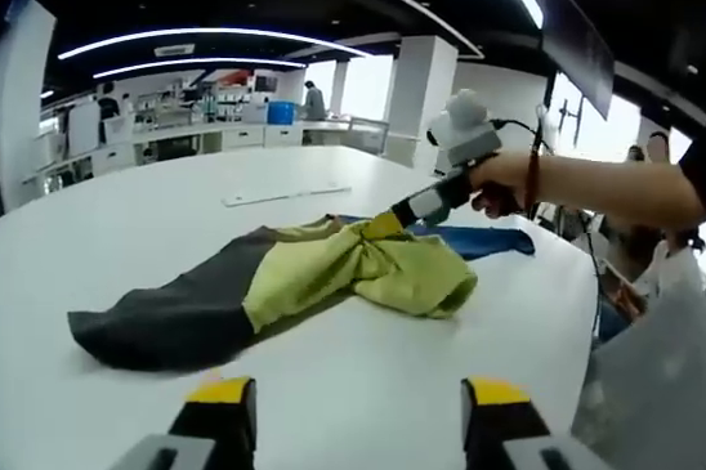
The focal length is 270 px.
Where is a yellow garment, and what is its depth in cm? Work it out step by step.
Pixel: (405, 273)
Edge pixels: (253, 278), (464, 262)
Size in the image = √((464 − 253)² + (278 − 262)²) = 212 px
Actual size ≈ 22.4 cm
Distance = focal length × actual size ÷ size in the image = 270 × 22.4 ÷ 212 = 28.5 cm
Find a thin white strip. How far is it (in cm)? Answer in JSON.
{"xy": [202, 61], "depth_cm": 401.0}
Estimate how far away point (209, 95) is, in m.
4.101
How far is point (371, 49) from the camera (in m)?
4.392
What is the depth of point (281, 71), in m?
5.361
